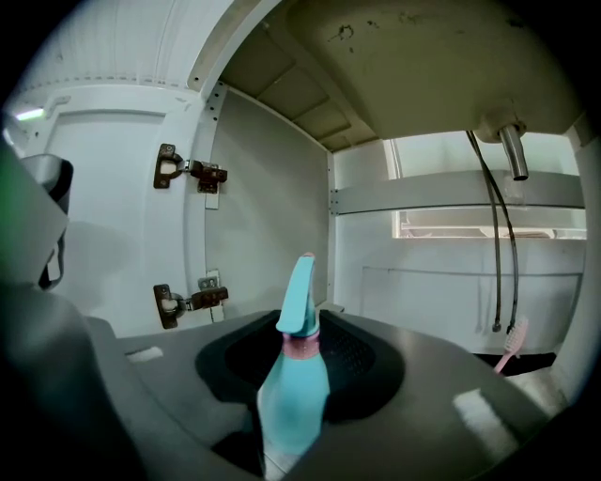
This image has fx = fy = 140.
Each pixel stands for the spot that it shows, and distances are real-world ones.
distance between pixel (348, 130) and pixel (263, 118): 9.6 in
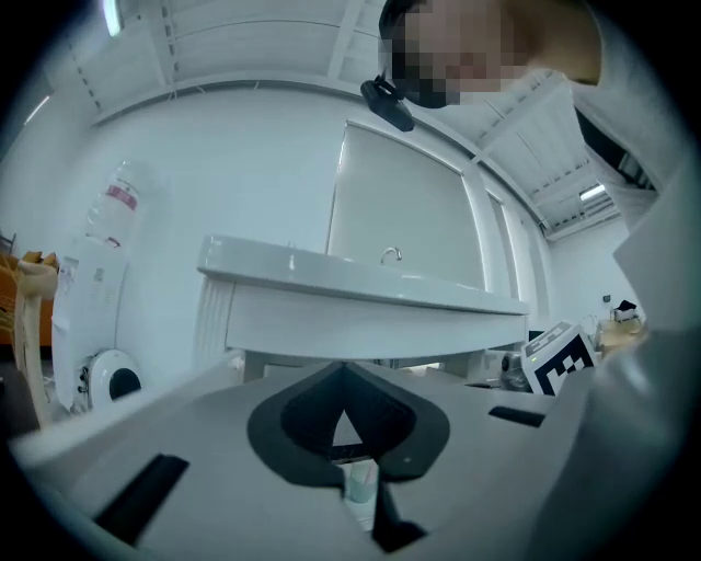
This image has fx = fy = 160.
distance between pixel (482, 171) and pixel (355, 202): 76.2 in
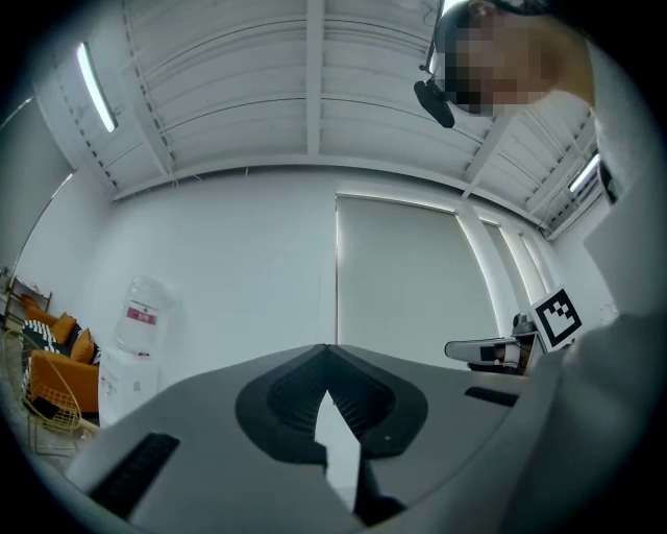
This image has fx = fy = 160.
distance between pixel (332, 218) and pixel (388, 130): 44.7 in
